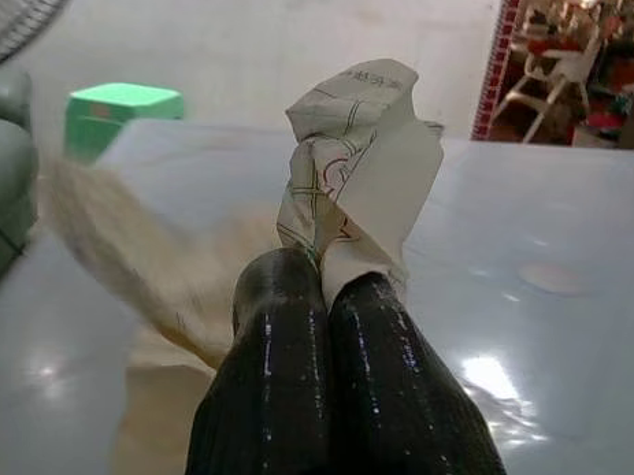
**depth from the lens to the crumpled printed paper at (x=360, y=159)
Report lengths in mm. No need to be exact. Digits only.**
112

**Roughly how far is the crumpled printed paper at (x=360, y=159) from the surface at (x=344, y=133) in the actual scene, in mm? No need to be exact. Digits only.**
7

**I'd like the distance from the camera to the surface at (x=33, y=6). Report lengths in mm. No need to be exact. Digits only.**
540

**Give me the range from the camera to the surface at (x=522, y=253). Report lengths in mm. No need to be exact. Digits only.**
477

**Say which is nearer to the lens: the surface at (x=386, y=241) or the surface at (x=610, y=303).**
surface at (x=386, y=241)

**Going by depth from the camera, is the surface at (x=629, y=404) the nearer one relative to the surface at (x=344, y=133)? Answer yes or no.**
no

